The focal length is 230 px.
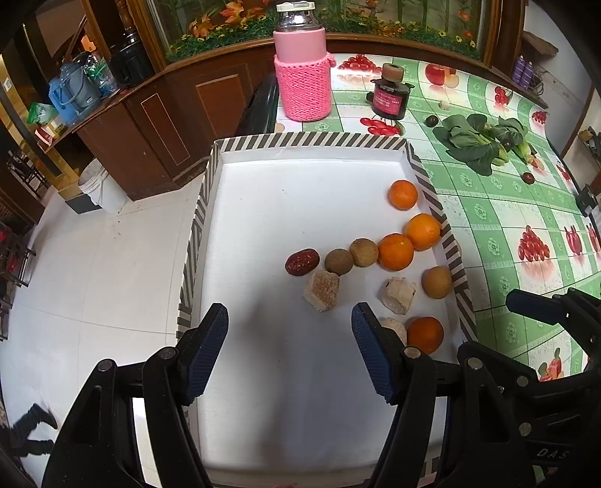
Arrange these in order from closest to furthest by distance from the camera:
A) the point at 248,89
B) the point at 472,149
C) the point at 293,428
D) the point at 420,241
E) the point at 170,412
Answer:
the point at 170,412
the point at 293,428
the point at 420,241
the point at 472,149
the point at 248,89

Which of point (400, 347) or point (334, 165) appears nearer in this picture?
point (400, 347)

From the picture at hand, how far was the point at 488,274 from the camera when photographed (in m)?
0.177

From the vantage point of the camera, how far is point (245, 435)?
133mm

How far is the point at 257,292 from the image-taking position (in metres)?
0.187

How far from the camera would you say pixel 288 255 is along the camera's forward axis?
201 millimetres

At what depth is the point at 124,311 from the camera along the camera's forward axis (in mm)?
987

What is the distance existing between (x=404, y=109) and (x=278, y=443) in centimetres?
44.2

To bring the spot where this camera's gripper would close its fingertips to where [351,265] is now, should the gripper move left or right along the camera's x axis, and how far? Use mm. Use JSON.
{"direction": "right", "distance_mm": 50}

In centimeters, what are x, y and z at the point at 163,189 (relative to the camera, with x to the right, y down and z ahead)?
(-81.9, -37.2, 131.0)

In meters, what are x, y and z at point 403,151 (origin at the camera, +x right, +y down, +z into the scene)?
(0.136, -0.114, 0.237)

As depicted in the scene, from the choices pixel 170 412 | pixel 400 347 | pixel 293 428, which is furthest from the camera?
pixel 293 428

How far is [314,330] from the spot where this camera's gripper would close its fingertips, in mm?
54

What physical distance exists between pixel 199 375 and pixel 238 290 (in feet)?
0.377

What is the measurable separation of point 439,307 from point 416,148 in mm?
219

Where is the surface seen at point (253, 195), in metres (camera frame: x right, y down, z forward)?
(-0.037, -0.052, 0.233)

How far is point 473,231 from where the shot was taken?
0.663 feet

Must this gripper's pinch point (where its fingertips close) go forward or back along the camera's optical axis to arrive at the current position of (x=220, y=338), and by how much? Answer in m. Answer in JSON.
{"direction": "back", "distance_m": 0.026}

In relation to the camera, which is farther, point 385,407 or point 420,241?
point 420,241

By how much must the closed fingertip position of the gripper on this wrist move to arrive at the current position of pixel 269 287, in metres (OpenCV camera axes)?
(-0.016, -0.001, 0.058)

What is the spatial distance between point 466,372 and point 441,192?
0.780ft

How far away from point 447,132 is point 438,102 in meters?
0.137

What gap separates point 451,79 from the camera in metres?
0.308

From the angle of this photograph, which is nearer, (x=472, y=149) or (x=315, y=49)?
(x=315, y=49)

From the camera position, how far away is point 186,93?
91.2cm

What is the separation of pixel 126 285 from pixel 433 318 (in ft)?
4.553

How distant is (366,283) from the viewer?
0.186 metres
